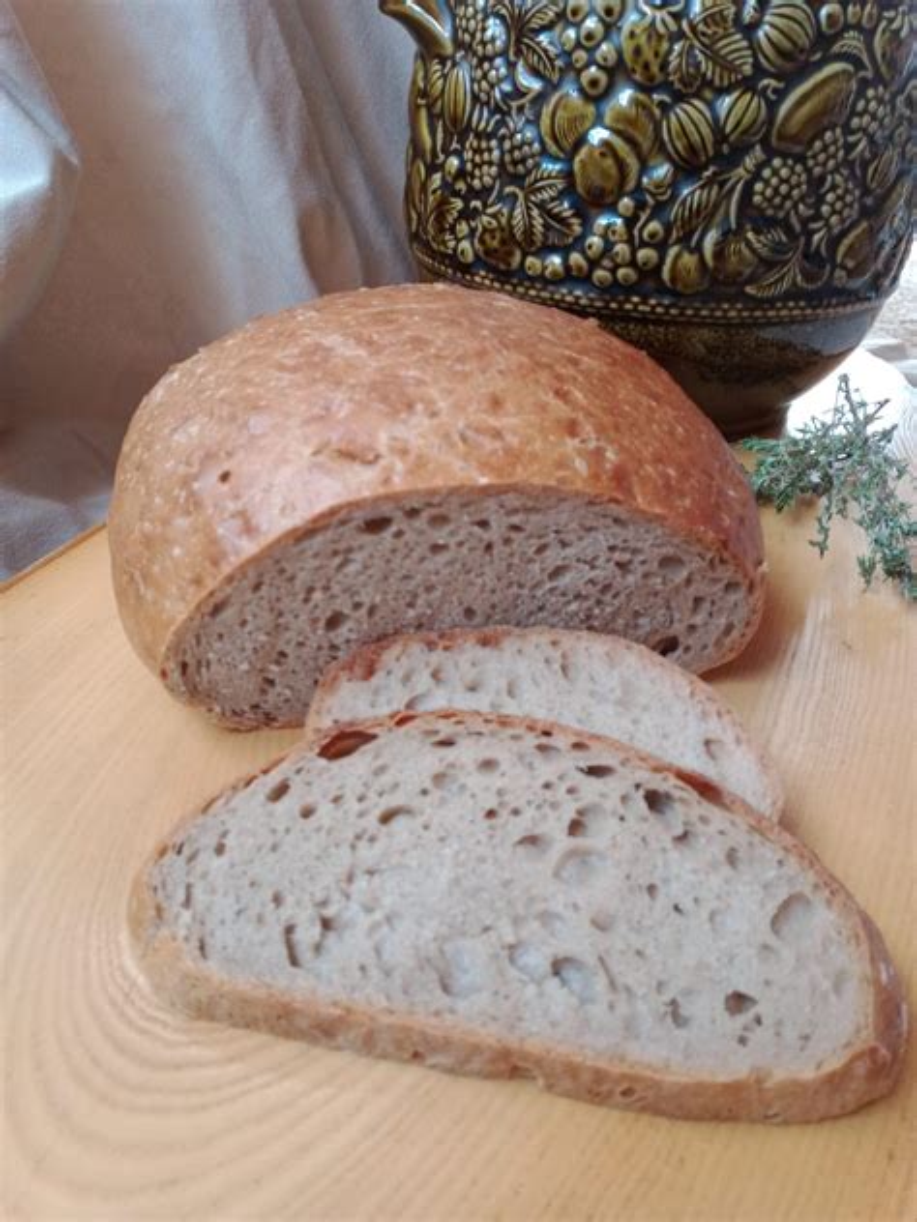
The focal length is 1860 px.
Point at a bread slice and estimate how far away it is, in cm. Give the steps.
Position in the image: (527, 921)
Edges: (161, 851), (898, 996)
Size in pixels = sqrt((898 - 161)^2 + (996 - 851)^2) = 751 px
Physical size ≈ 17.0 cm
Depth = focal length * physical size / size in pixels = 1860 * 17.0 / 751 = 42.1 cm
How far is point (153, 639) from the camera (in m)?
0.483
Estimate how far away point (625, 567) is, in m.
0.499
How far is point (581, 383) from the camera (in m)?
0.495
